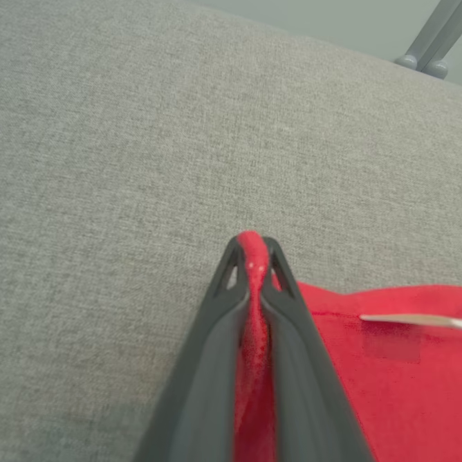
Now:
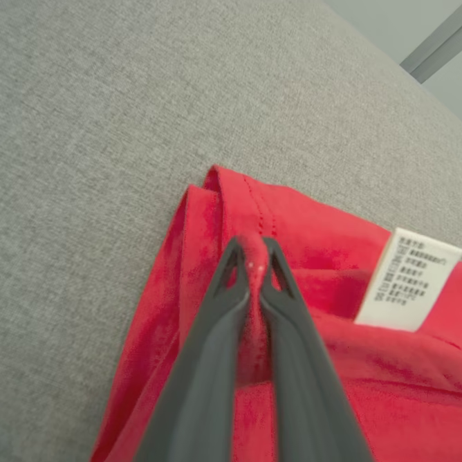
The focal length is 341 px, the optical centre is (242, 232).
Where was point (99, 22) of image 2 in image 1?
out of view
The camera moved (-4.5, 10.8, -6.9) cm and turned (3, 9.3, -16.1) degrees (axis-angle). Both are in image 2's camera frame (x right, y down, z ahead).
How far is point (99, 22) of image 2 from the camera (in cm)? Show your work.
Match in image 1: out of view, so can't triangulate
Depth ≈ 14.1 cm
